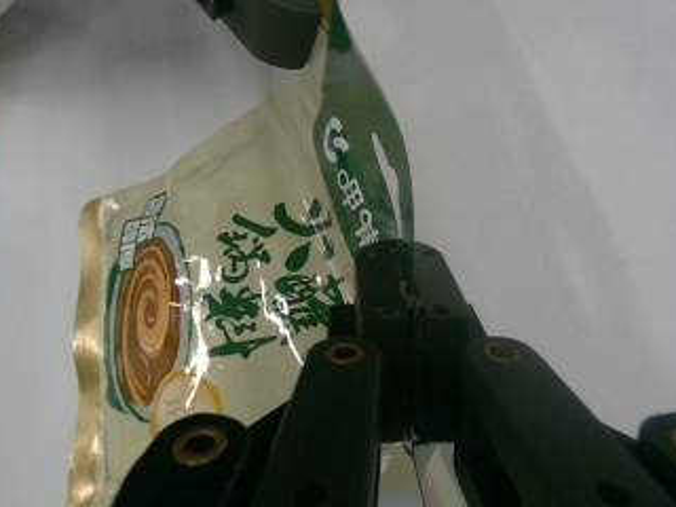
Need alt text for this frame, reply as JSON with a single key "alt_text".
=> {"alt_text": "Black gripper holding a shiny packet with green Chinese lettering over a pale surface"}
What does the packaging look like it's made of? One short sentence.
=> It looks like glossy, flexible plastic film.
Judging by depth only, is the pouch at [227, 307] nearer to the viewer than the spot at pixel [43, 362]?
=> Yes
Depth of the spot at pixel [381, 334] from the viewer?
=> Maybe 7.9 centimeters.
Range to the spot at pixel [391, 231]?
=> The camera is 12.9 centimeters from the spot at pixel [391, 231].
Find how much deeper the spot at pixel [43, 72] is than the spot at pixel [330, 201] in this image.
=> Estimated 8.0 centimeters.
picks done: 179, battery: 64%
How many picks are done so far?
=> 179 picks
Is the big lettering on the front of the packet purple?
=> No, it's green.
